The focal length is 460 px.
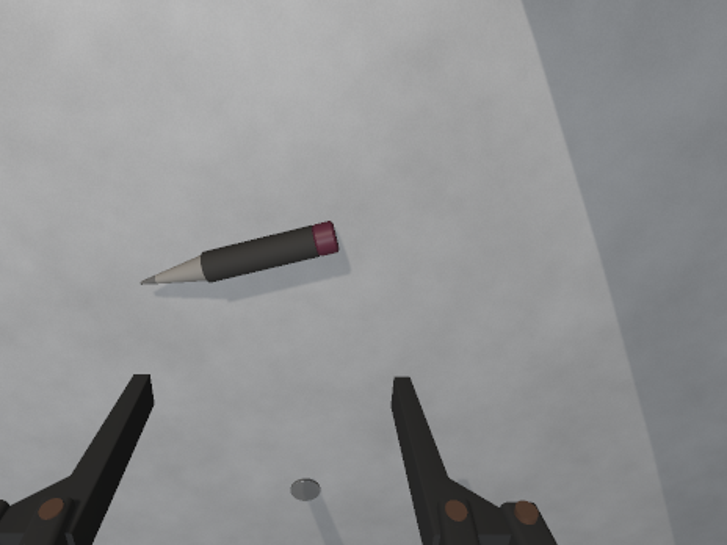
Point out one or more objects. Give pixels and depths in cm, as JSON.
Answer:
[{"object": "coin", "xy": [304, 489], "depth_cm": 30.7}, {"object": "marker", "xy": [254, 256], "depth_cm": 21.1}]

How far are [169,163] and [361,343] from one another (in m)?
0.138

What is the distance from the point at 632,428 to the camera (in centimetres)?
31.2

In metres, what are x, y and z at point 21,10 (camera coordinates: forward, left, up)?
(0.165, 0.137, 0.105)

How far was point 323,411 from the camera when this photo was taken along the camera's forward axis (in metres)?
0.280

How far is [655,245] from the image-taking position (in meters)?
0.250

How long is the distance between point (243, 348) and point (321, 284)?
2.33 inches

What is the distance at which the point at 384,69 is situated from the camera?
19.4 centimetres

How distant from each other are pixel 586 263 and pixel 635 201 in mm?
37

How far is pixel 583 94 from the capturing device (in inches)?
8.24

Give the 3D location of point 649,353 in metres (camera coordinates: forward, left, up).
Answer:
(0.284, -0.160, -0.045)

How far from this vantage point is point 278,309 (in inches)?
9.58

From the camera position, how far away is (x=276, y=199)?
215mm

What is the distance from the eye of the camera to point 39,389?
9.88 inches

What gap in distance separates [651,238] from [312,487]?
245 mm
